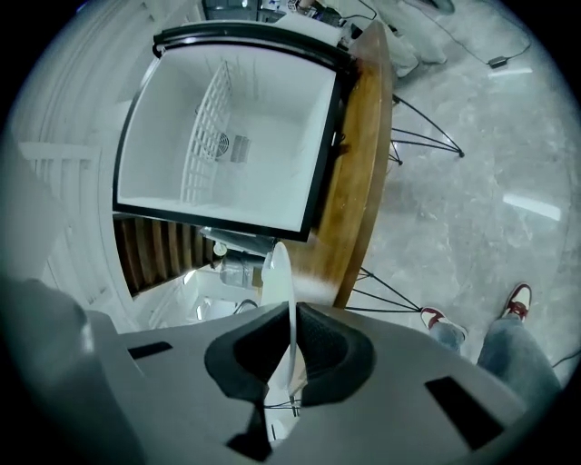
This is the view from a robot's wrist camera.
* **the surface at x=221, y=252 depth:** 1.50 metres
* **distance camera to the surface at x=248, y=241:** 1.61 metres
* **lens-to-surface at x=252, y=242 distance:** 1.64 metres
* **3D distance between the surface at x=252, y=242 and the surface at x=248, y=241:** 0.06 metres
